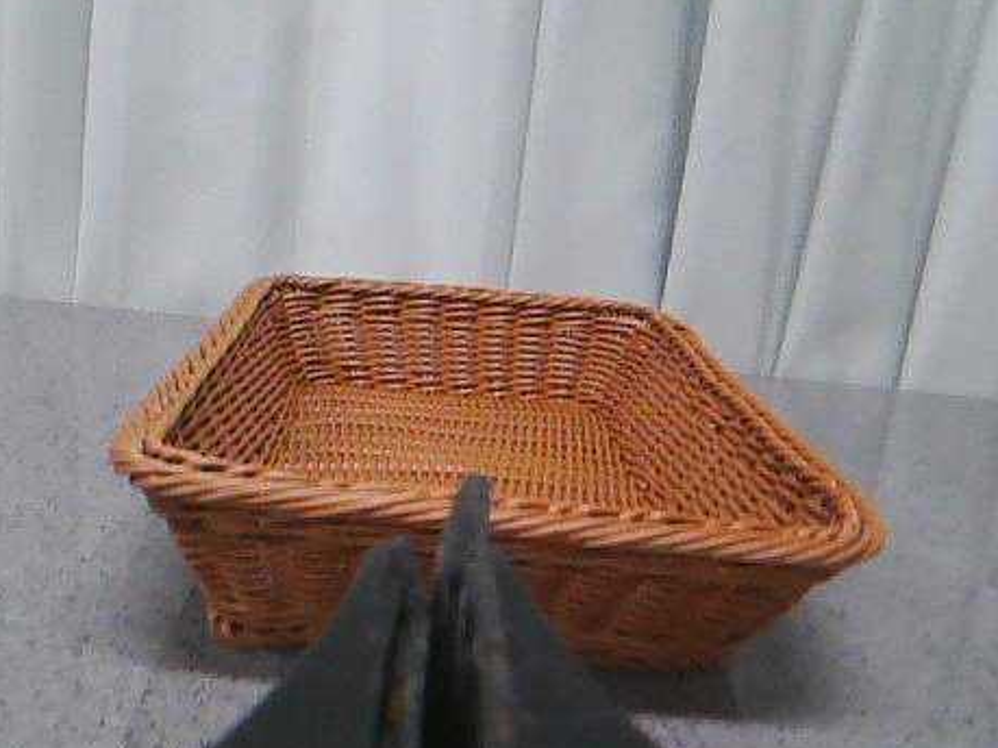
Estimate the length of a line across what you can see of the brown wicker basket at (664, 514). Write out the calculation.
Actual size ~ 24.0 cm
Opposite edges: (111, 451), (858, 493)
Size in pixels = sqrt((858 - 111)**2 + (493 - 451)**2) = 748 px
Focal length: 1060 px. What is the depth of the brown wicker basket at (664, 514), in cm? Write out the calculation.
Depth = focal length * actual size / size in pixels = 1060 * 24.0 / 748 = 34.0 cm
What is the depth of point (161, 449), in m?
0.316
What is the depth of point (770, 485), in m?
0.404
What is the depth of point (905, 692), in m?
0.367
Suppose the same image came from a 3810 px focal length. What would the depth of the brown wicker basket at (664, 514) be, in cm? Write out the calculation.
Depth = focal length * actual size / size in pixels = 3810 * 24.0 / 748 = 122.2 cm
